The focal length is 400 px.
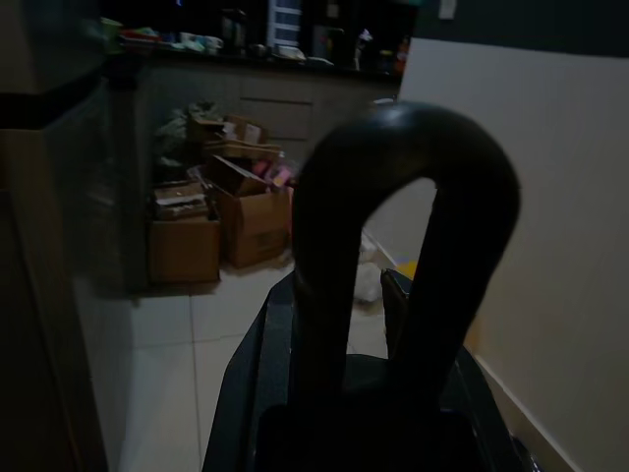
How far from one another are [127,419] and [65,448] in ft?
1.02

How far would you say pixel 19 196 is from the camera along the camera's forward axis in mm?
560

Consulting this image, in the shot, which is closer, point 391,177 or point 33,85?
point 391,177

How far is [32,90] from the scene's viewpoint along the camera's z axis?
0.51 meters

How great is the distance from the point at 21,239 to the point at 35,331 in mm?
176

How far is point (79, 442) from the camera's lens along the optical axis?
803 mm

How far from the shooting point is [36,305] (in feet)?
2.11

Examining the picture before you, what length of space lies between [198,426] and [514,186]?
1.23 metres

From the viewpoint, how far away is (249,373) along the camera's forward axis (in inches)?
2.85

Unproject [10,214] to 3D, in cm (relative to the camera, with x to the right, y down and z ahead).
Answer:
(-44.2, -3.0, 56.8)

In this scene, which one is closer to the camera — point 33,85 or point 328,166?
point 328,166

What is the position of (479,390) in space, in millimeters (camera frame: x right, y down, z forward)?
(32, 31, 80)

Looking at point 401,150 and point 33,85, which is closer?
point 401,150

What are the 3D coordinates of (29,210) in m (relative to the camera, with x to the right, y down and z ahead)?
(-0.418, -0.036, 0.574)

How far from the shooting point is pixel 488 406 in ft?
0.26

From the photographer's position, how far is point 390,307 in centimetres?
9.5

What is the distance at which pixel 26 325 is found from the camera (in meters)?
0.66

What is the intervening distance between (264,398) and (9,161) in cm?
63.7

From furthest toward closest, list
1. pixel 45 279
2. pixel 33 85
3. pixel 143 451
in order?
pixel 143 451 > pixel 45 279 > pixel 33 85

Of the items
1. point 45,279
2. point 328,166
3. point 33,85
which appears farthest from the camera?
point 45,279

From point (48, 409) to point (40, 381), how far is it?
0.244ft

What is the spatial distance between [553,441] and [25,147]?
1.39m

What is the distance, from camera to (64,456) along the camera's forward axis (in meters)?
0.81
